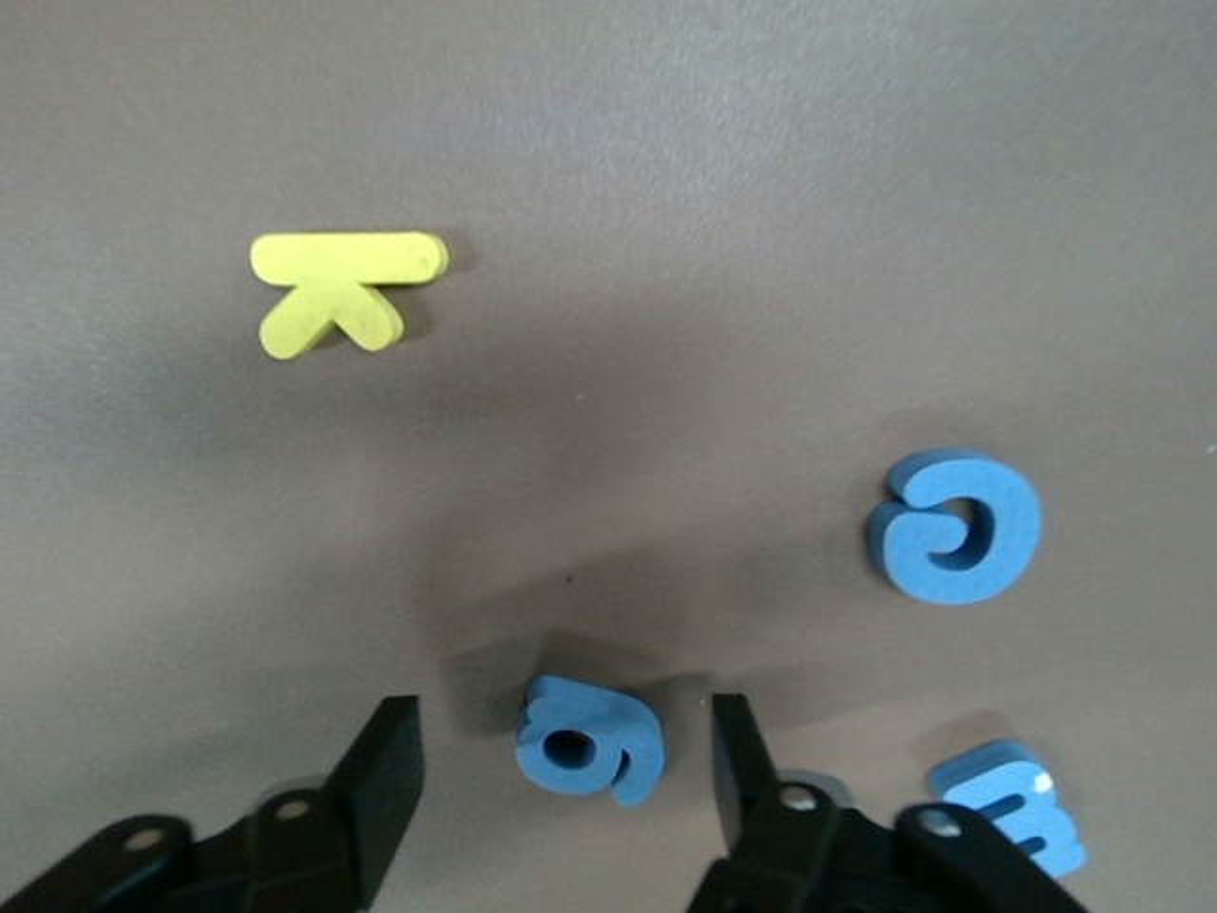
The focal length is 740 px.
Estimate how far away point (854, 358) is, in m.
0.143
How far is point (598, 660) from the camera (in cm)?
16.2
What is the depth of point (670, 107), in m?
0.130
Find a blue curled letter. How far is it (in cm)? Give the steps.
Pixel: (944, 562)
Edges: (922, 599), (987, 457)
Apparent span = √((987 − 922)² + (599 − 457)²) = 156 px
Real span ≈ 3.1 cm
Depth = focal length × real span / apparent span = 740 × 3.1 / 156 = 14.7 cm
